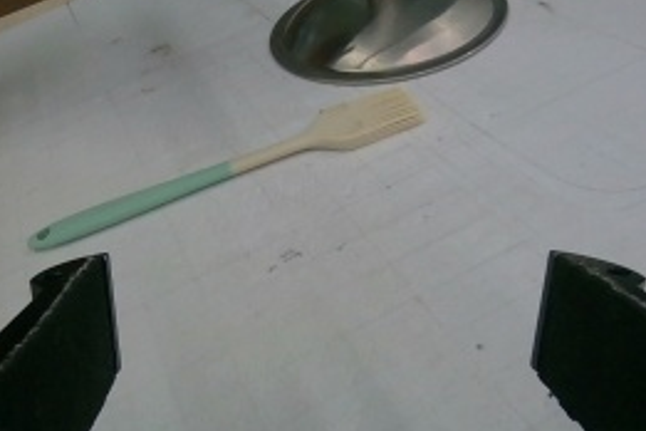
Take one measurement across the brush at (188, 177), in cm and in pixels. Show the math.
Physical span ≈ 18.9 cm
Opposite edges: (59, 220), (416, 104)
Apparent span = √((416 − 59)² + (220 − 104)²) = 375 px
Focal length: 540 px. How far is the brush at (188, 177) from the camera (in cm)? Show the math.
Depth = focal length × physical span ÷ apparent span = 540 × 18.9 ÷ 375 = 27.2 cm
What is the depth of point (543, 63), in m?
0.278
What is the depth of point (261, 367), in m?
0.194
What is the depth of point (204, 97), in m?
0.329
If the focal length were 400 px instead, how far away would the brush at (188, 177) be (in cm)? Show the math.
Depth = focal length × physical span ÷ apparent span = 400 × 18.9 ÷ 375 = 20.2 cm
